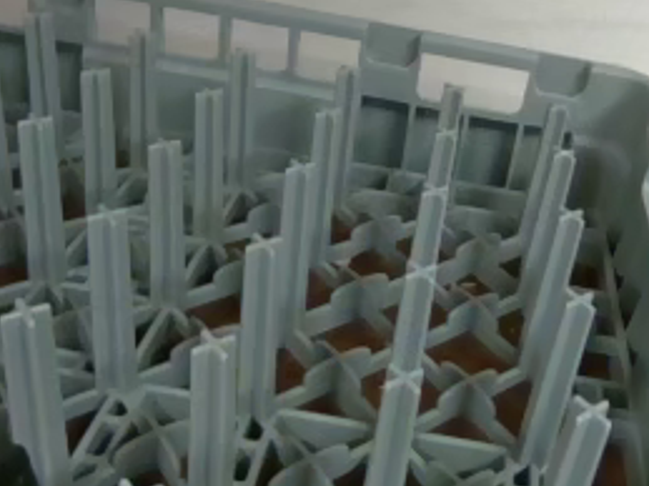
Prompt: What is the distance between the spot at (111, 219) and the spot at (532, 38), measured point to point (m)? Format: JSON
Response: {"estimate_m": 0.390}

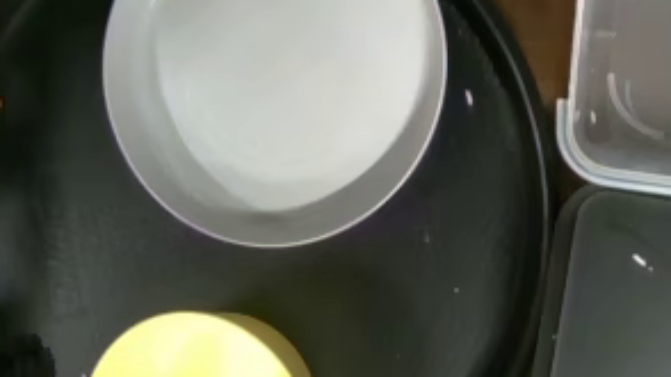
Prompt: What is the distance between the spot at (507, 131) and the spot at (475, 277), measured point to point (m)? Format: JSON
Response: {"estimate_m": 0.075}

